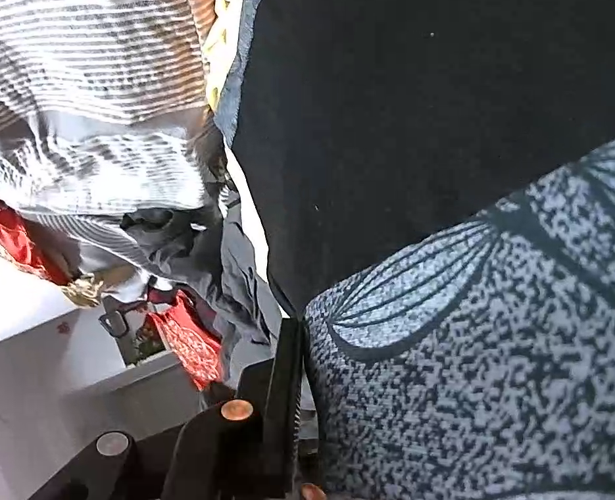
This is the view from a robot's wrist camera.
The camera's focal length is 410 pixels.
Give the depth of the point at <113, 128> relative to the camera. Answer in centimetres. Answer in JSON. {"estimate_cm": 55.5}
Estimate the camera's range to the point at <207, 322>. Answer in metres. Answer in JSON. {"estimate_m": 1.438}
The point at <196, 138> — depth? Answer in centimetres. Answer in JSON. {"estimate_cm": 58.6}
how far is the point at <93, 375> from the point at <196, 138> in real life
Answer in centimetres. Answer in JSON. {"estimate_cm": 327.8}
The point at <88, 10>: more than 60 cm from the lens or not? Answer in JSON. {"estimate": false}
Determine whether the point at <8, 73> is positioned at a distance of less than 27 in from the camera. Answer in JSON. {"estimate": true}
